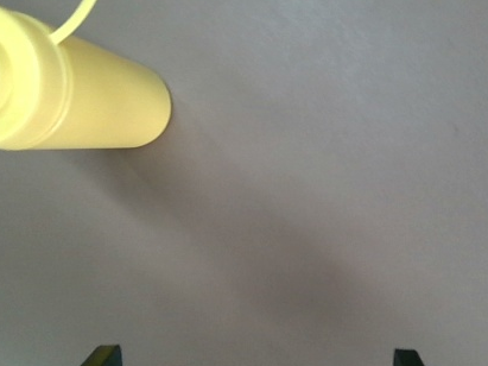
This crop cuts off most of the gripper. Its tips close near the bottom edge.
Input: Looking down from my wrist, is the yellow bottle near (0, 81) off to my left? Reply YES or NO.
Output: YES.
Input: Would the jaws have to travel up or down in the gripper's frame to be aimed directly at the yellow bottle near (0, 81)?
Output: It's up in the gripper's frame.
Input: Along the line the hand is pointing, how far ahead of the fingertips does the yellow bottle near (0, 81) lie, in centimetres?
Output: Roughly 4 centimetres ahead of the tips.
